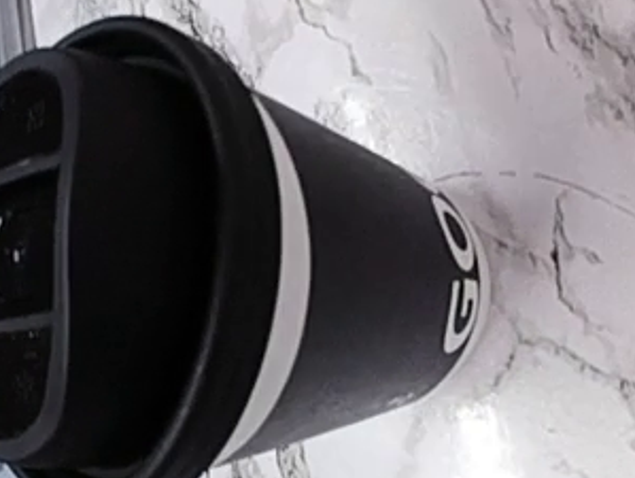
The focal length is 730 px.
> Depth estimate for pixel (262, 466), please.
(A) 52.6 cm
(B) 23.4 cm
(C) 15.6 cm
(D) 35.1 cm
B
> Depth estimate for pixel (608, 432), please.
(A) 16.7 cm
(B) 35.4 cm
A
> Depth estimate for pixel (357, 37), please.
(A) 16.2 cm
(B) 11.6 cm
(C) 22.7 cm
C
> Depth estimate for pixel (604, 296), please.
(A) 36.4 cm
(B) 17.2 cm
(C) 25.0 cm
B
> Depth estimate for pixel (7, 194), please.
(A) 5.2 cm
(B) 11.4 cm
B
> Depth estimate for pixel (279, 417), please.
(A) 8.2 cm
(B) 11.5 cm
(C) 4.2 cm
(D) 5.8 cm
B
